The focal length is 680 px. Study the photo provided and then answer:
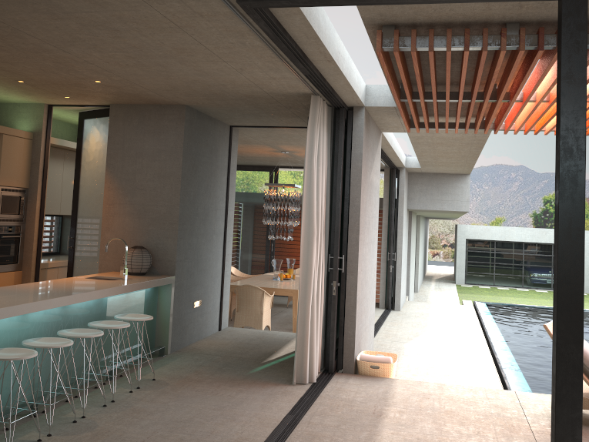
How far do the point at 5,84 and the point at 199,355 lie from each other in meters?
3.76

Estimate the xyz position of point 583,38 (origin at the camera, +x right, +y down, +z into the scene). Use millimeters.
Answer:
(1449, -913, 3380)

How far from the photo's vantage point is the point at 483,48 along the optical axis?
425cm

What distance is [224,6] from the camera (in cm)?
416

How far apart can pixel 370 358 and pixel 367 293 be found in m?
1.24

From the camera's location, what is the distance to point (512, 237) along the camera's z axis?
31.6m

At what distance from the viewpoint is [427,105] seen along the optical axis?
7.37m

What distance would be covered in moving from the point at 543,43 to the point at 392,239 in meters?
11.5

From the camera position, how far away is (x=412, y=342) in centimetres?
1169

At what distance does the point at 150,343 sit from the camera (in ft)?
26.0

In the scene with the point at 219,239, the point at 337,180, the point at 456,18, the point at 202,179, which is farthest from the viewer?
the point at 219,239

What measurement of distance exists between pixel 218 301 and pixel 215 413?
3968mm

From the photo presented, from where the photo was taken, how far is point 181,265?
8.28 meters

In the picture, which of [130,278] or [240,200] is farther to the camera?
[240,200]

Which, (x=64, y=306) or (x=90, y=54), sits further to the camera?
(x=64, y=306)

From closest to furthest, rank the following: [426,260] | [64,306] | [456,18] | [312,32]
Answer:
[456,18] → [312,32] → [64,306] → [426,260]

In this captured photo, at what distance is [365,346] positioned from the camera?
8.70 m

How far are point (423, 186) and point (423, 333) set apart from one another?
531 cm

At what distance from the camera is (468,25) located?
172 inches

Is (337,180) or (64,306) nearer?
(64,306)

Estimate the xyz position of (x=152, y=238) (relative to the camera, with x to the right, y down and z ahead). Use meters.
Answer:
(-1.70, 0.20, 8.17)

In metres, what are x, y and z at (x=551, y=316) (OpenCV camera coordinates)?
(6.03, 2.21, 16.36)

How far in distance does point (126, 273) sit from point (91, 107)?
2.54 metres
